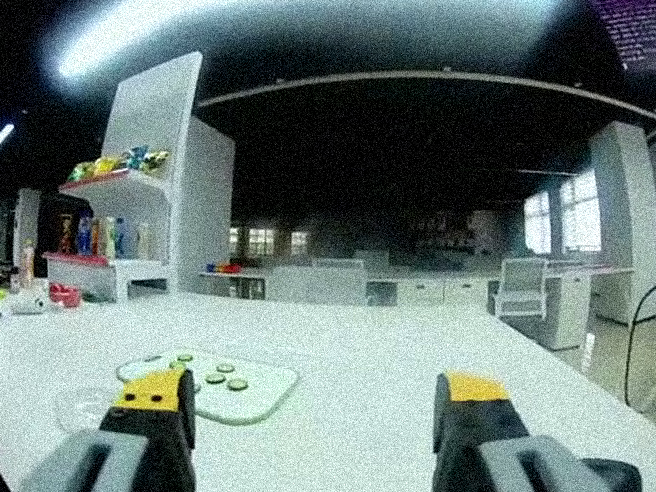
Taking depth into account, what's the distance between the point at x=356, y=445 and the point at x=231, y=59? Roughly 3.24 meters
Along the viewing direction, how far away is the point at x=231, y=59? Roughly 2.49 meters
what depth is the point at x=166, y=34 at Roughly 1.90 meters
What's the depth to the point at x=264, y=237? Roughly 4.32 meters
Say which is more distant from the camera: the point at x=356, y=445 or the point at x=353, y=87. The point at x=353, y=87
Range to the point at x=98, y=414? Roughly 0.24 meters
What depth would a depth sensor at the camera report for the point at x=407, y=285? Roughly 2.45 meters
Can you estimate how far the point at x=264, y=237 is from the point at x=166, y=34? Roughly 3.08 meters
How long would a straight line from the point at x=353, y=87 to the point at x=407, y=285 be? Roughly 2.30 meters
